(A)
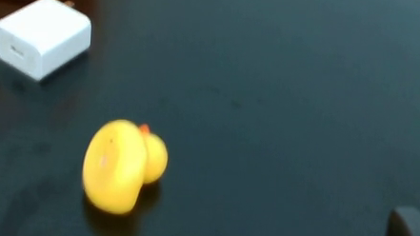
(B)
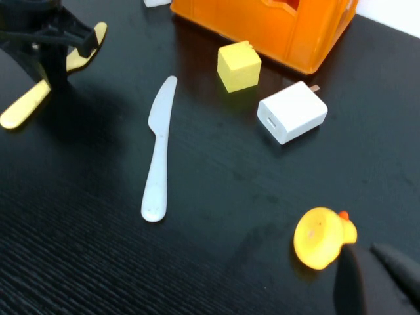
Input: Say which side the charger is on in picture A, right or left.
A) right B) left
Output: B
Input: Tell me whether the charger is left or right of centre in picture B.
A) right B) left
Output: A
